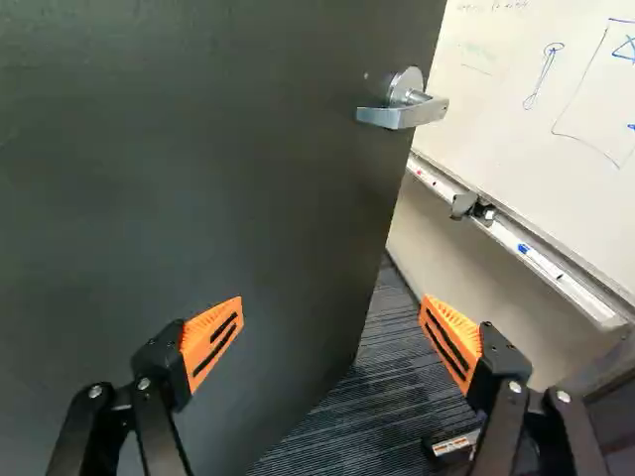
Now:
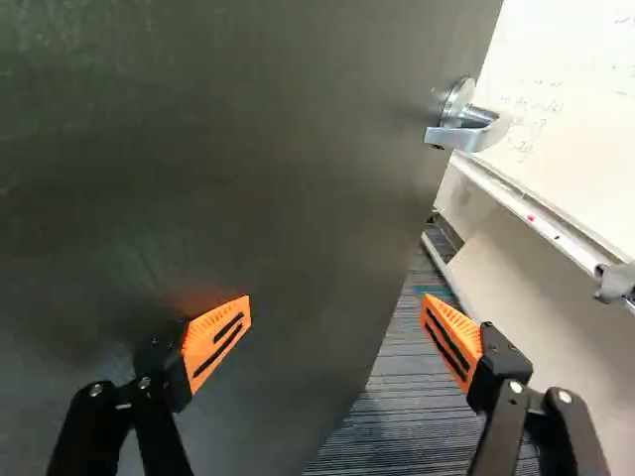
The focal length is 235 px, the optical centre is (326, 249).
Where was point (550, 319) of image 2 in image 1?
[447, 252]
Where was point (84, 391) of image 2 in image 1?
on the gripper
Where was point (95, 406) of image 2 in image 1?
on the gripper
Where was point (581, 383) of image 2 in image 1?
[470, 294]
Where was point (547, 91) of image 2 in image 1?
hidden
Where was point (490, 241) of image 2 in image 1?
[408, 201]
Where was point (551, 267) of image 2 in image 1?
[444, 211]
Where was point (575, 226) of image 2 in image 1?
[445, 172]
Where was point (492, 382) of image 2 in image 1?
on the gripper
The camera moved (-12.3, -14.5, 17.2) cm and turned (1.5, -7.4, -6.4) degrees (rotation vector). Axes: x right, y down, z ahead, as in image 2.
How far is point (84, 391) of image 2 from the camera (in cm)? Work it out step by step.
In image 1: it moves with the camera, so can't triangulate
Estimated depth ≈ 9.9 cm
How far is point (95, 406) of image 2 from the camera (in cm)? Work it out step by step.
In image 1: it moves with the camera, so can't triangulate
Estimated depth ≈ 9.2 cm
